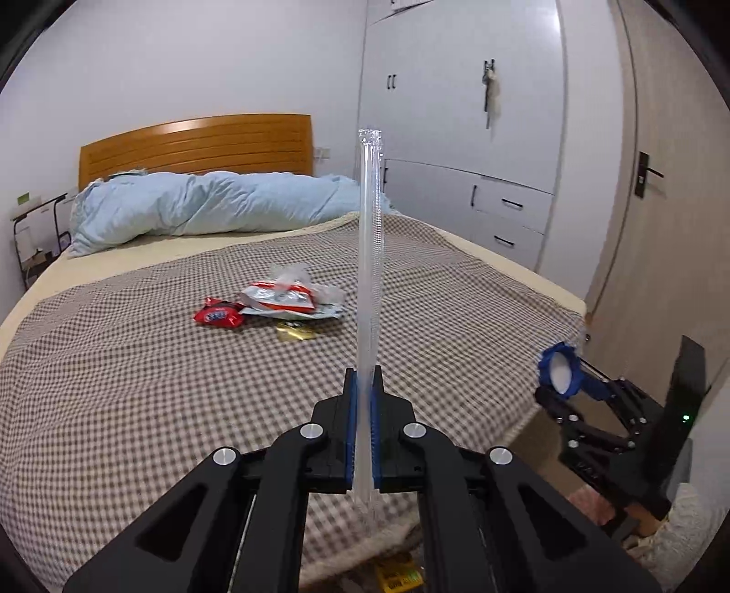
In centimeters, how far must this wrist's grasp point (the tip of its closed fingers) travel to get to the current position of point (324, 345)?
30.6

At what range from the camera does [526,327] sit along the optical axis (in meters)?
0.52

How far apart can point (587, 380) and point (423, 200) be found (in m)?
1.72

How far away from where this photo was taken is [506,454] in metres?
0.07

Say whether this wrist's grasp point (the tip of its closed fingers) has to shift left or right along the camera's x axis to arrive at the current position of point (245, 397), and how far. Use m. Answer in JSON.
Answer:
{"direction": "left", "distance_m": 0.144}

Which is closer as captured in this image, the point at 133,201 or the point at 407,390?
the point at 407,390

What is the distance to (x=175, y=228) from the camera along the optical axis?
0.89m

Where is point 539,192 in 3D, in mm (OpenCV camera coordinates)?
(846, -541, 1052)

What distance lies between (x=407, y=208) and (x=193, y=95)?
1777 mm

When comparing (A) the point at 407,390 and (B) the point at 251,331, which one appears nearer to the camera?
(A) the point at 407,390

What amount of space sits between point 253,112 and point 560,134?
1.94 meters

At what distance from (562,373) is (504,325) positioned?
32.7 cm

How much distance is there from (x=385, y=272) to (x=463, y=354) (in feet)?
0.98

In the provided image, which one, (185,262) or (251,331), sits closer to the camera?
(251,331)

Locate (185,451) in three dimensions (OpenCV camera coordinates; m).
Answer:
(-0.190, 0.157, 0.231)

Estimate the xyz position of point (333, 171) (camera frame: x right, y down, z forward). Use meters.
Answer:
(-0.232, -1.138, 2.164)

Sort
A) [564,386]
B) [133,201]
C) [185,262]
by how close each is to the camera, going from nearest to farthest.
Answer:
1. [564,386]
2. [185,262]
3. [133,201]

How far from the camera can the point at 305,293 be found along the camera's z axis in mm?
488

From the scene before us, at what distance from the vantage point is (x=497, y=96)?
1.02 m

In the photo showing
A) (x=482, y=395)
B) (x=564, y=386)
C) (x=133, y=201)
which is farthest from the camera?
(x=133, y=201)

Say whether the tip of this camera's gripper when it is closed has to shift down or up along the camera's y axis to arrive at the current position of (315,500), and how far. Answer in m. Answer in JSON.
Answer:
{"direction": "down", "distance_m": 0.148}

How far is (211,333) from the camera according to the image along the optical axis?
16.97 inches

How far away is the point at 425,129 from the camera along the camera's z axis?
1.50 metres

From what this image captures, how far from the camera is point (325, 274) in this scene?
2.131 ft

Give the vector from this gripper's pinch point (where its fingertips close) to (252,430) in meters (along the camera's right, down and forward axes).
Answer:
(-0.120, 0.103, 0.144)

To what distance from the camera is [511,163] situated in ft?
3.67

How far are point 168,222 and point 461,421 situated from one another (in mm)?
1138
